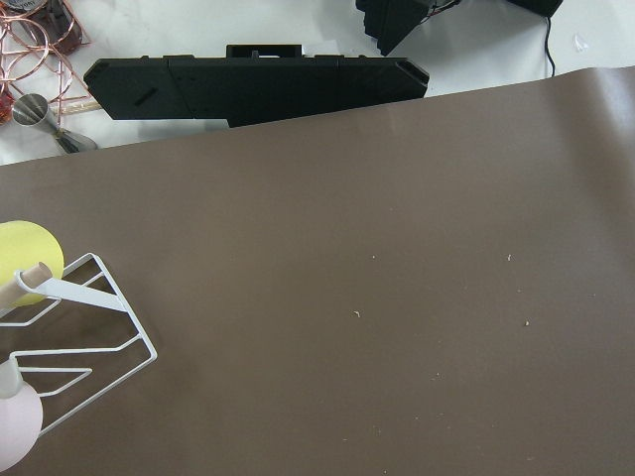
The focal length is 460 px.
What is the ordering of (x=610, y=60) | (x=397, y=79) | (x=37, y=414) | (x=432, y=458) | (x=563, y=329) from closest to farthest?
1. (x=37, y=414)
2. (x=432, y=458)
3. (x=563, y=329)
4. (x=397, y=79)
5. (x=610, y=60)

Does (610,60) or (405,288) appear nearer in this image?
(405,288)

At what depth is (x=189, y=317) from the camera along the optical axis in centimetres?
48.0

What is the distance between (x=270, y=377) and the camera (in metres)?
0.47

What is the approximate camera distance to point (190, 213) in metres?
0.51

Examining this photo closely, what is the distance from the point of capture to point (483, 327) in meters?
0.48

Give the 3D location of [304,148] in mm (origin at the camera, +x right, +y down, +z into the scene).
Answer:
(-16, -106, 527)

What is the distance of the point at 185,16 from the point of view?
2.251 feet

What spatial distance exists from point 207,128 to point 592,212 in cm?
49.1

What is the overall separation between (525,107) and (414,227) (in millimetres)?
201

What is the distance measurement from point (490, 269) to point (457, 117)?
181 mm

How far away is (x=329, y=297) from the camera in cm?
48.7

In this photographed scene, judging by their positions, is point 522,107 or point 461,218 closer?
point 461,218

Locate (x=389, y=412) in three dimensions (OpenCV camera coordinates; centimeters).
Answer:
(7.1, 17.1, 46.1)

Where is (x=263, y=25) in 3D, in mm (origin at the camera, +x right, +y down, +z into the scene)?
(-81, -320, 684)

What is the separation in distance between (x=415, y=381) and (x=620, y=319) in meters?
0.23

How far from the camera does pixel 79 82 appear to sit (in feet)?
2.14

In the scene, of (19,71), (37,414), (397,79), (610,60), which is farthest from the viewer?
(610,60)

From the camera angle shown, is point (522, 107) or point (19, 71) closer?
point (522, 107)

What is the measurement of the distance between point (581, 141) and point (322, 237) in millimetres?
321

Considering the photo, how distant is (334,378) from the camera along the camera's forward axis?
46.7cm

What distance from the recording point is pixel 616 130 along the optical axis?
53.6 centimetres

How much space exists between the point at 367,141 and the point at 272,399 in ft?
0.98
